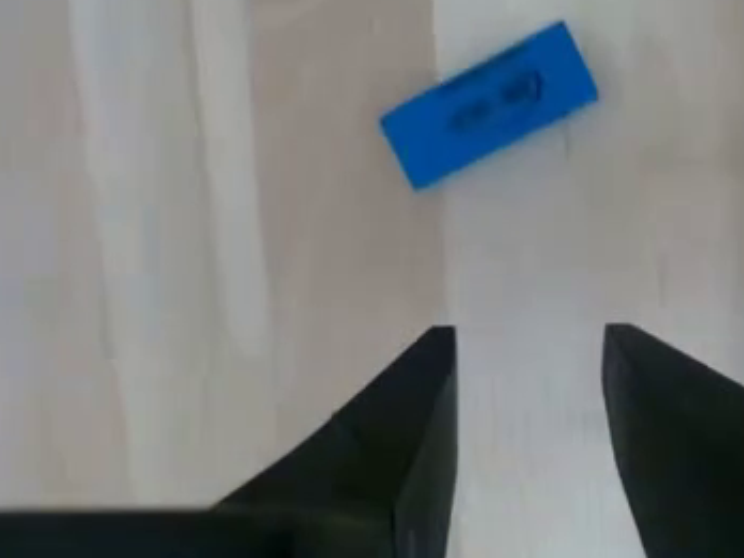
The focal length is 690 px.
[request] What's the distance to the small blue eraser from the camera position? (Unit: inches) Digits only.
[reply] 6.2
[request] To pick up the small blue eraser, how wide is it across? (Unit: inches) Digits only.
[reply] 0.8
[request] In the real world, how long is the small blue eraser? (Unit: inches) Digits only.
[reply] 1.9
